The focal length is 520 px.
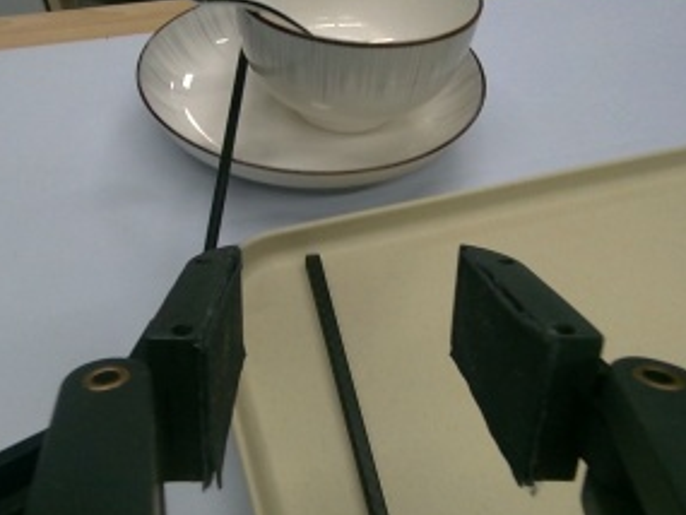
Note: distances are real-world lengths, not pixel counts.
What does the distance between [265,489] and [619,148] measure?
0.26m

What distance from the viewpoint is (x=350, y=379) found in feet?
0.61

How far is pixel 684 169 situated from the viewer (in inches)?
11.33

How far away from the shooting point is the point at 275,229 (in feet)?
0.71

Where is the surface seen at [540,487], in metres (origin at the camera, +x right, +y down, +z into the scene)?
(0.063, 0.074, 0.173)

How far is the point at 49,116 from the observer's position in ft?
0.90

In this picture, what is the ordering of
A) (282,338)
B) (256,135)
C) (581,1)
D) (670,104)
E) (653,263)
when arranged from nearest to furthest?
(282,338) → (653,263) → (256,135) → (670,104) → (581,1)

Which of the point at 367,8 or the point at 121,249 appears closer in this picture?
the point at 121,249

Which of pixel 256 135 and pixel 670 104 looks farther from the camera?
pixel 670 104

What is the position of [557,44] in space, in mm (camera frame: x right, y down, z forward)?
(147, -148, 375)

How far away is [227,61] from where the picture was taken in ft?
1.00

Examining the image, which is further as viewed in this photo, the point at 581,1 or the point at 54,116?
the point at 581,1

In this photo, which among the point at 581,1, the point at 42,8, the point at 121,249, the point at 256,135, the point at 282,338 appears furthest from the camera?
the point at 42,8

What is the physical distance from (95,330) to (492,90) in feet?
0.87

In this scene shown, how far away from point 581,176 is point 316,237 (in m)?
0.14

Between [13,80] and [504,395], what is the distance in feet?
1.08

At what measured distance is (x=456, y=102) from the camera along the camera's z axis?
281mm

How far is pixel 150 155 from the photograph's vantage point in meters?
0.26

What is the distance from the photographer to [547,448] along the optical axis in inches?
3.07

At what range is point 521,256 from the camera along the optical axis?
0.779 ft

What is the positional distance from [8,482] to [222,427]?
0.100 feet

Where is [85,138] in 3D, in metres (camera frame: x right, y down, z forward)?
(-0.137, -0.063, 0.266)

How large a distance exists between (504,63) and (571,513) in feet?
0.91
